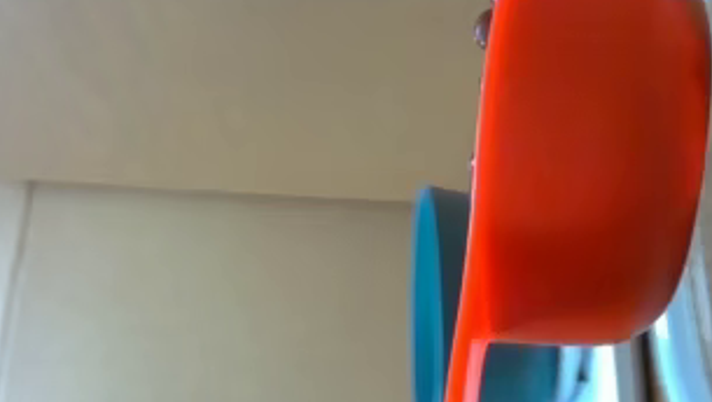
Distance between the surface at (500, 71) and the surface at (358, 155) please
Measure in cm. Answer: Somewhere around 94.2cm.
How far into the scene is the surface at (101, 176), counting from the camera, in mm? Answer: Roughly 1155mm from the viewpoint.
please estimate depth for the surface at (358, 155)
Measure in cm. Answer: Maybe 103.4cm.
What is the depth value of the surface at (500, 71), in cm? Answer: It's about 9.4cm away.
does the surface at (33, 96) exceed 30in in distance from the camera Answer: yes
